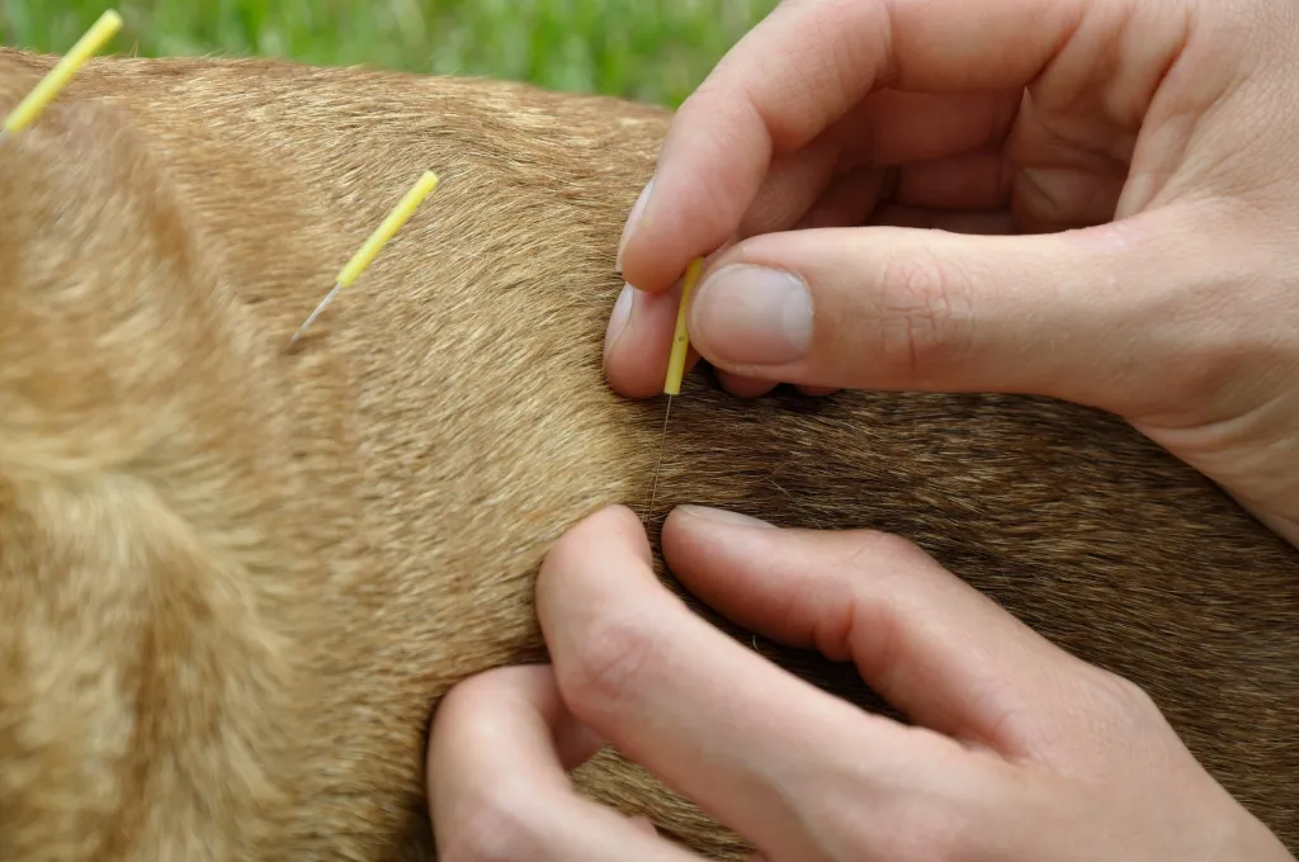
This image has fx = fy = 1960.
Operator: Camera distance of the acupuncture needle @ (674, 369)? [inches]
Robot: Approximately 10 in.
